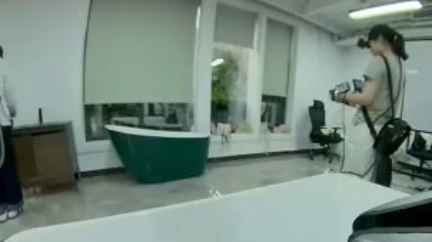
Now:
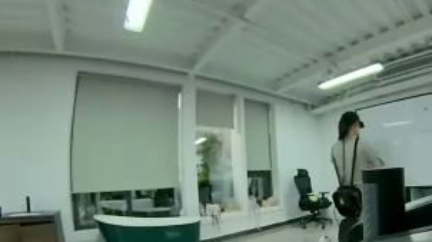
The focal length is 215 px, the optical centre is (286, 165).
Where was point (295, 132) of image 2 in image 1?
[317, 61]
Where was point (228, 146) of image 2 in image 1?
[245, 68]
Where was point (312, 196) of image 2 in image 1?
[324, 129]
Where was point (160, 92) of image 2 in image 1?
[179, 3]
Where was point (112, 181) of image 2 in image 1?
[124, 93]
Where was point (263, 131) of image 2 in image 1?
[284, 55]
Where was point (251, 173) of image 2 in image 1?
[265, 98]
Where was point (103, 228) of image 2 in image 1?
[114, 138]
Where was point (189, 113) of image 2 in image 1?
[207, 29]
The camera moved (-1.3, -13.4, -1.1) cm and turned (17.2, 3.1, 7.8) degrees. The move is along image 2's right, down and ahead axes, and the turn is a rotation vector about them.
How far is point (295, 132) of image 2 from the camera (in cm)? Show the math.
In image 1: (317, 61)
Lens distortion: too large to triangulate
Depth: about 486.1 cm
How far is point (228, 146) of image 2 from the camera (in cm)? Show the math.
In image 1: (245, 68)
Lens distortion: too large to triangulate
Depth: about 378.6 cm
